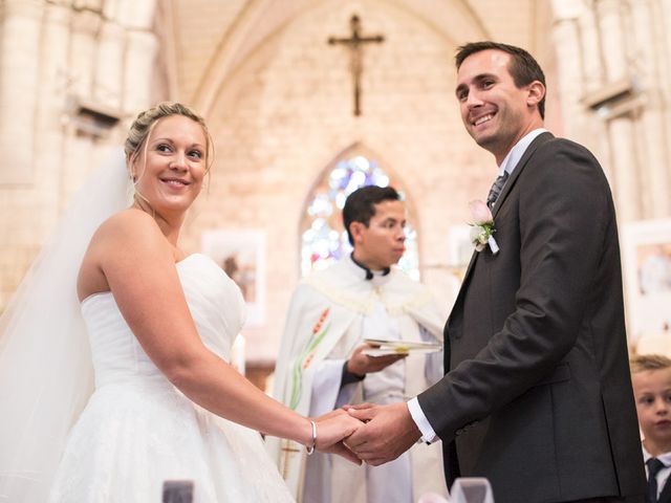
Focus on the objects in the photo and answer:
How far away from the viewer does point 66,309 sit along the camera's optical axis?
258 centimetres

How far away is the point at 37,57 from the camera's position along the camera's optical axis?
8.27 m

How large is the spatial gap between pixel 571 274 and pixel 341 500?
2.20 m

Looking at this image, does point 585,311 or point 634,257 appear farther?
point 634,257

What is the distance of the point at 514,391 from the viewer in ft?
7.12

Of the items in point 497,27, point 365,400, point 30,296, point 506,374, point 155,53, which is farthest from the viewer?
point 497,27

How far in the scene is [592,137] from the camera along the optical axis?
8727mm

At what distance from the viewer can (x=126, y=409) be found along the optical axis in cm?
220

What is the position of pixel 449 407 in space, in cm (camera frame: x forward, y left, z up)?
(223, -31, -43)

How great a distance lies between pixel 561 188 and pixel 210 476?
124 centimetres

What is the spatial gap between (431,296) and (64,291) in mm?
2431

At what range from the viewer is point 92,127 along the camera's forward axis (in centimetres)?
838

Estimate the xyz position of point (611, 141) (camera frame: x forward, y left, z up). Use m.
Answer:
(8.48, -2.88, 1.14)

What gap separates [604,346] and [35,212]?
6858 mm

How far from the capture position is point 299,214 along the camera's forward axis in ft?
41.4

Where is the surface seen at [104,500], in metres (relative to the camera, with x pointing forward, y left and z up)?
(2.05, 0.58, -0.63)

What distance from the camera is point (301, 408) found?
410cm

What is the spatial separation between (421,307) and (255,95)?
944 centimetres

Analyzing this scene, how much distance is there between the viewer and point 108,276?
2.27 metres

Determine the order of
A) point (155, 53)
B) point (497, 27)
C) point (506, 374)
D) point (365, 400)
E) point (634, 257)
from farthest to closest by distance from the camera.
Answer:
point (497, 27)
point (155, 53)
point (634, 257)
point (365, 400)
point (506, 374)

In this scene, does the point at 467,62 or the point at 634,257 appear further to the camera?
the point at 634,257

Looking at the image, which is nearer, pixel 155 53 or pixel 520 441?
pixel 520 441

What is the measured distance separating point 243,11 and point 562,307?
11245 mm
